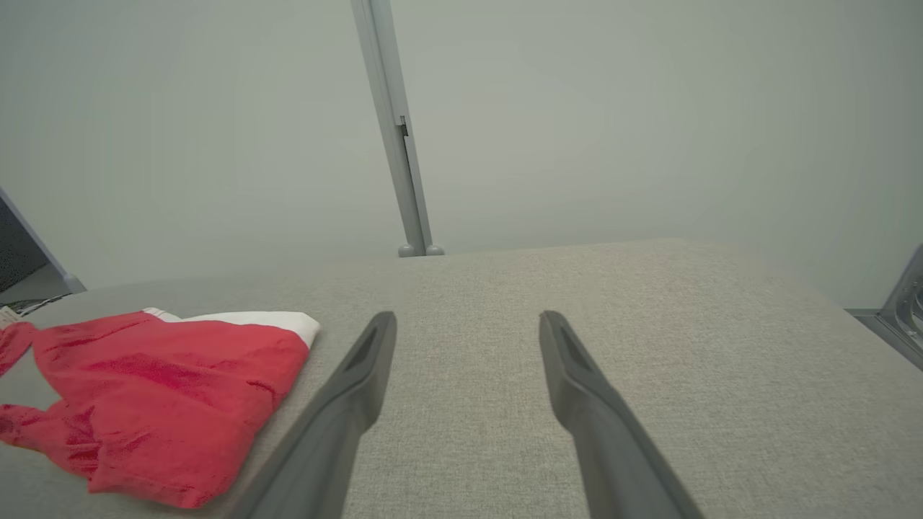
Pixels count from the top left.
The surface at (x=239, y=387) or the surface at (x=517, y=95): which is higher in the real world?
the surface at (x=517, y=95)

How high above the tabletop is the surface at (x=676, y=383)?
0.0 centimeters

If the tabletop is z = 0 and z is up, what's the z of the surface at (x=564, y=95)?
14.4 centimeters

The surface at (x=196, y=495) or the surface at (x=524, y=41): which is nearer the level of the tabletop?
the surface at (x=196, y=495)

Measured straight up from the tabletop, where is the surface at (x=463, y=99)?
15.0 centimeters

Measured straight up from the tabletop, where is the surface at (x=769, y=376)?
0.0 centimeters

